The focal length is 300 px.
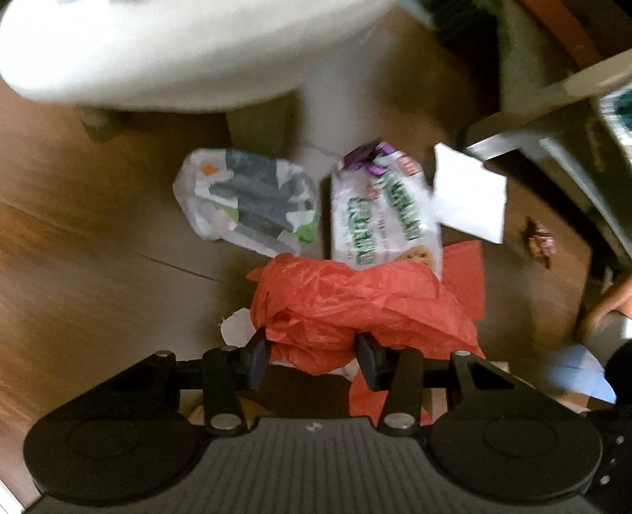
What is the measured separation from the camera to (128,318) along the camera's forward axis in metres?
0.241

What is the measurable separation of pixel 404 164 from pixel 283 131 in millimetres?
116

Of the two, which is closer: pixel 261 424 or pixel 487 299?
pixel 261 424

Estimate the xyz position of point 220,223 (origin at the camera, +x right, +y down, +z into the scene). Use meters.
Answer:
(-0.078, -0.035, 0.239)

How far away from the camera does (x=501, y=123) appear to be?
0.796ft

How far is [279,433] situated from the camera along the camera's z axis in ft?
0.183

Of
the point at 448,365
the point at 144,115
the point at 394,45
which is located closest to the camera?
the point at 448,365

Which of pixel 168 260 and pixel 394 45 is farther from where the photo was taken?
pixel 394 45

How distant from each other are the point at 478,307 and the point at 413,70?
12.32 inches

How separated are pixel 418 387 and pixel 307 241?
20.9cm

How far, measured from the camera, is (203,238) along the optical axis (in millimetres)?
253

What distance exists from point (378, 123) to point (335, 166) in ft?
0.254

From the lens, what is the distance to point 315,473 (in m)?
0.045

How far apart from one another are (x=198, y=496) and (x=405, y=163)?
27.9cm

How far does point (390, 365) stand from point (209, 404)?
0.064 meters

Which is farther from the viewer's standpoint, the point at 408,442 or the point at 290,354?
the point at 290,354

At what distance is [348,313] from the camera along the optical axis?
12.4 cm

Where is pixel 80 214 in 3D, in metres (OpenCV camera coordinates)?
(-0.234, -0.050, 0.228)

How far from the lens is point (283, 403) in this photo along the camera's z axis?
275 mm

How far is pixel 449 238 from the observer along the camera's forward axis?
31.7cm

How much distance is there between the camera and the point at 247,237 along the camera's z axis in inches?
10.07

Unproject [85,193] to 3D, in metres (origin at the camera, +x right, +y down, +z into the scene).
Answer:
(-0.230, -0.072, 0.229)

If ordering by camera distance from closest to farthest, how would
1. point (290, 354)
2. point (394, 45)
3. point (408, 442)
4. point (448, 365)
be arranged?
point (408, 442)
point (448, 365)
point (290, 354)
point (394, 45)
